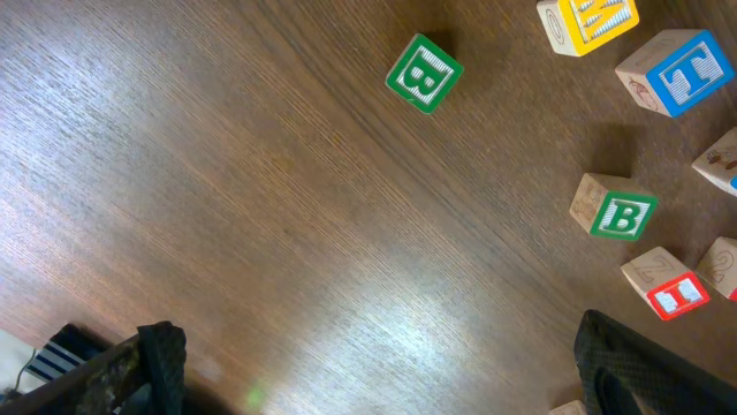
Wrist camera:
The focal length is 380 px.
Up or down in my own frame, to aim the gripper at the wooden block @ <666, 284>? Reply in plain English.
To aim directly at the wooden block @ <666, 284>, the end effector must shift, in its own frame, down.
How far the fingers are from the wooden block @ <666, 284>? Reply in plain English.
Measured at the fingertips, my distance to the wooden block @ <666, 284> is 236 mm.
